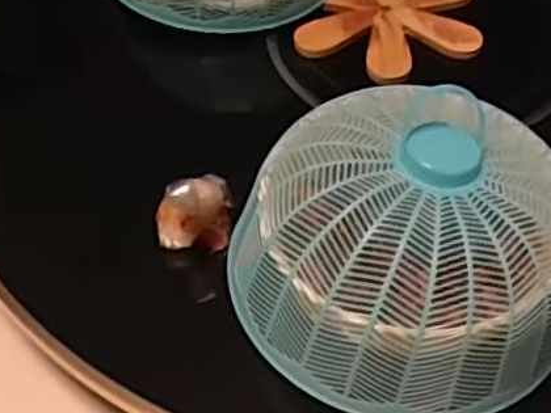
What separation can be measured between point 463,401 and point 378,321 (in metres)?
0.076

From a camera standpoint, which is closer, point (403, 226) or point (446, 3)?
point (403, 226)

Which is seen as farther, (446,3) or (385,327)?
(446,3)

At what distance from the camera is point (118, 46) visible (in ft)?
2.297

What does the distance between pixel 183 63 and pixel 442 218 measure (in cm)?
38.7

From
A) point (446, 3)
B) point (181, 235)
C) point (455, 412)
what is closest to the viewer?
point (455, 412)

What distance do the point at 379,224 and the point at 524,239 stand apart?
0.076 m

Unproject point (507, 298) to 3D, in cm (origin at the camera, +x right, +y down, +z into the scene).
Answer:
(11.7, 4.6, 38.7)

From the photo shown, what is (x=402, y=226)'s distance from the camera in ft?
1.293

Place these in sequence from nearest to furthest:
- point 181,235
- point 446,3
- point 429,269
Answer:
1. point 429,269
2. point 181,235
3. point 446,3

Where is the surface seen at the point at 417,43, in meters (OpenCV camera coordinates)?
(0.118, -0.135, 0.645)

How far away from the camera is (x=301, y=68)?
0.643 metres

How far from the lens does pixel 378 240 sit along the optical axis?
0.392 m

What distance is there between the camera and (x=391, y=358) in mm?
397

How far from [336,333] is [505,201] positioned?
11.4 centimetres

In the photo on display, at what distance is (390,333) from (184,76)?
0.407 metres

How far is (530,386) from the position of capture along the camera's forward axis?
1.431ft

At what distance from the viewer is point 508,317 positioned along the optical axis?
0.390 metres

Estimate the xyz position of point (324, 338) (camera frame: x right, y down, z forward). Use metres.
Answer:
(0.026, 0.069, 0.412)

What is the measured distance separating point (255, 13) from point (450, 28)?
0.532 ft

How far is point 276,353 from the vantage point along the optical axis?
1.433 ft

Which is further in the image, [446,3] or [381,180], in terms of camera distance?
[446,3]

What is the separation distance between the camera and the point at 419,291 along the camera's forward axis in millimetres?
381
